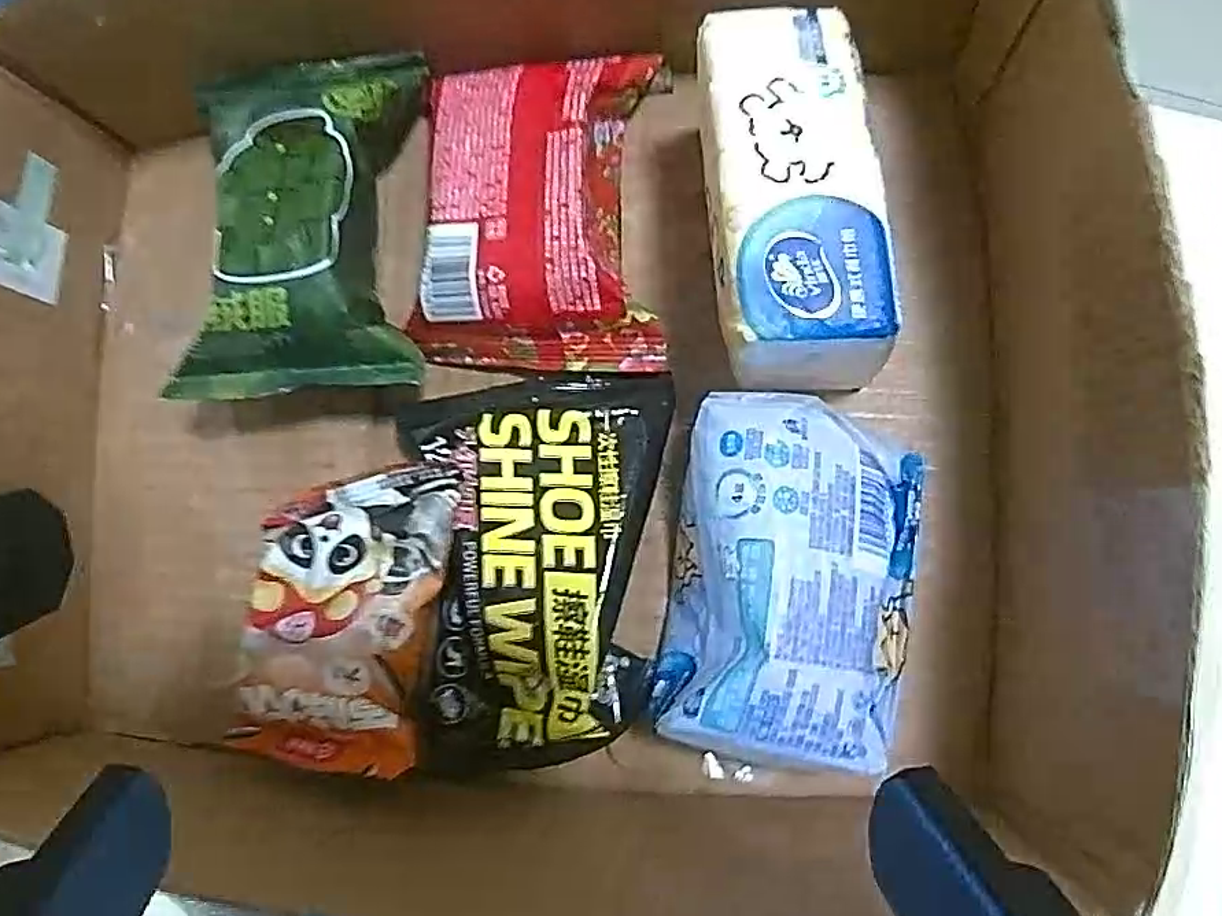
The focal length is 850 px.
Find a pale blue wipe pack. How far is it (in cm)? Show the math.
Position in the image: (783, 587)
Opposite edges: (761, 767), (824, 403)
Apparent size = sqrt((824 - 761)^2 + (767 - 403)^2) = 369 px
Actual size: about 9.4 cm
Distance from the camera = focal length * actual size / apparent size = 850 * 9.4 / 369 = 21.7 cm
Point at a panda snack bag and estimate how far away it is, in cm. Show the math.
Position in the image: (338, 621)
Opposite edges: (318, 769), (364, 476)
Apparent size = sqrt((364 - 318)^2 + (769 - 476)^2) = 297 px
Actual size: about 8.3 cm
Distance from the camera = focal length * actual size / apparent size = 850 * 8.3 / 297 = 23.8 cm
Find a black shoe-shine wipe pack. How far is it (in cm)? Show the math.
Position in the image: (543, 573)
Opposite edges: (533, 380), (556, 765)
Apparent size = sqrt((556 - 533)^2 + (765 - 380)^2) = 386 px
Actual size: about 11.2 cm
Distance from the camera = focal length * actual size / apparent size = 850 * 11.2 / 386 = 24.7 cm
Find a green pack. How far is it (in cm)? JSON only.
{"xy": [303, 231], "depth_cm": 22.7}
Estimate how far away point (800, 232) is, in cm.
18.0
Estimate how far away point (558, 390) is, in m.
0.246
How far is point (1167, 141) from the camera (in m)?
0.221
